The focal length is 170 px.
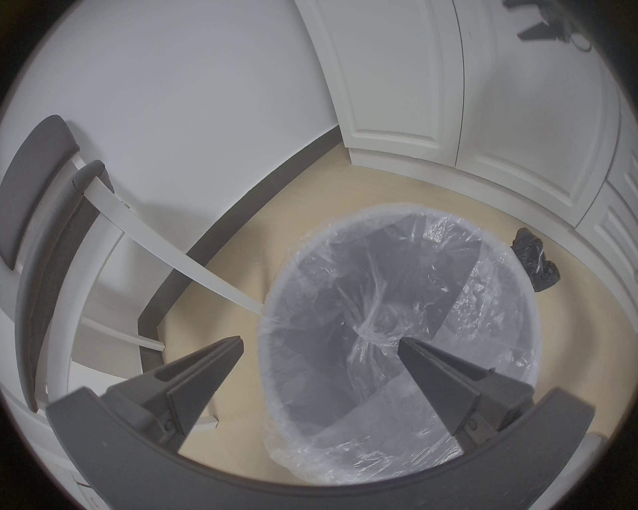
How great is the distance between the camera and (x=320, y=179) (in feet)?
2.224

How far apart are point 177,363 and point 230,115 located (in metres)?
0.680

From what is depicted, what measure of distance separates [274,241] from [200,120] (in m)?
0.468

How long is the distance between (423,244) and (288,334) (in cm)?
15.6

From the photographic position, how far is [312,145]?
72.1 cm

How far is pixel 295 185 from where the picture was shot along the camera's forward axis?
27.81 inches

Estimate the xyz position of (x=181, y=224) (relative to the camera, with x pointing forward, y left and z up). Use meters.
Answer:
(0.488, 0.472, 0.107)

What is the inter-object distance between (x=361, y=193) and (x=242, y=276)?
1.559ft

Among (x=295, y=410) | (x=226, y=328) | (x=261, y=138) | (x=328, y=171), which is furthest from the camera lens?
(x=328, y=171)

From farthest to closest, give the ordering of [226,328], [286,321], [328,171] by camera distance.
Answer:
[328,171] > [226,328] > [286,321]

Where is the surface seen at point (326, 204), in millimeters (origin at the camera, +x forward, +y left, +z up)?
(576, -25, 177)

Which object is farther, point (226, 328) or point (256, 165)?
point (256, 165)

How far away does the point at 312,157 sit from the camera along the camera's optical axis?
2.479 feet

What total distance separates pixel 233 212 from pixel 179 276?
32.4 centimetres

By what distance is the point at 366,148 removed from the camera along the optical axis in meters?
0.537

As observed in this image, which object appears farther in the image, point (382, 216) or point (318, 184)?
point (318, 184)

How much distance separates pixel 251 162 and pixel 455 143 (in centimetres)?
66.0

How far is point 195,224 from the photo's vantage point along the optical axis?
52.6cm

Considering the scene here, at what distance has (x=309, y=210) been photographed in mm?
584

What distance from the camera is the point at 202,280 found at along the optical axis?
0.792ft

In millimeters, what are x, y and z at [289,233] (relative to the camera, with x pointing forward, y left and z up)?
(553, 97, 71)

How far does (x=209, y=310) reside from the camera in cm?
48.1

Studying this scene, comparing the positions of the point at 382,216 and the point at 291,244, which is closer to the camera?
the point at 382,216
